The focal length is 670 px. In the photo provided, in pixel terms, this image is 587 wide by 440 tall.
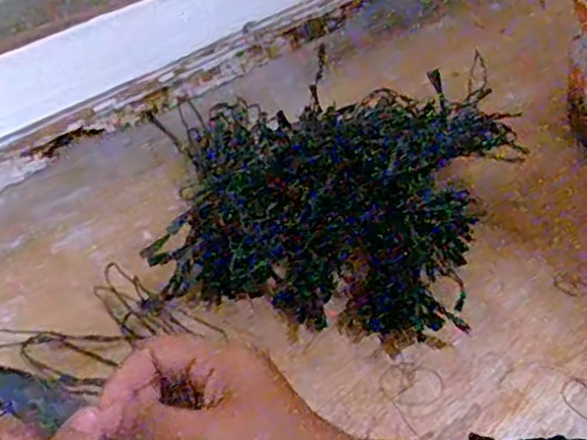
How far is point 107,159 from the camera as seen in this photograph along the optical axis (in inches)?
21.72

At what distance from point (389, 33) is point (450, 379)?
0.38m

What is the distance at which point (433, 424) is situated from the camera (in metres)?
0.40

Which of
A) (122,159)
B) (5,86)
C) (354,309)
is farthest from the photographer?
(5,86)

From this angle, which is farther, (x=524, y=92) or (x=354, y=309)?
(x=524, y=92)

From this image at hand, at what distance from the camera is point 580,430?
39.2cm

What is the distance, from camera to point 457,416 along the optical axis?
40.4cm

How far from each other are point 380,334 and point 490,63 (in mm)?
289

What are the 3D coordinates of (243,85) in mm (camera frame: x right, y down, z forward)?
(-40, -117, 591)

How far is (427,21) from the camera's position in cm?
64.2

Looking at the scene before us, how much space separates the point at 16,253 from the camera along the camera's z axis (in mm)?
508

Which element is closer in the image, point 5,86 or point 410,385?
point 410,385

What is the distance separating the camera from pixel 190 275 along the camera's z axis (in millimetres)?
463

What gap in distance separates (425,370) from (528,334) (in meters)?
0.08

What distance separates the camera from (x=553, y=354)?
425 millimetres

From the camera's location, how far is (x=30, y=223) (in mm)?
524

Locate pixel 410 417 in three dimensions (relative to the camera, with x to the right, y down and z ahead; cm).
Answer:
(7.3, 12.1, 40.7)

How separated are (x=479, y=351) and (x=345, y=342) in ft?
0.29

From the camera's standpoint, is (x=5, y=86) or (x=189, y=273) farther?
(x=5, y=86)

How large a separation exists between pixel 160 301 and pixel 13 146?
0.16 meters

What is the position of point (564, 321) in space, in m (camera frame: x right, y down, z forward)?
(0.188, 0.071, 0.443)

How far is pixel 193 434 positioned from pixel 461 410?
0.569ft

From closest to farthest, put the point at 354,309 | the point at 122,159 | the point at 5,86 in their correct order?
1. the point at 354,309
2. the point at 122,159
3. the point at 5,86
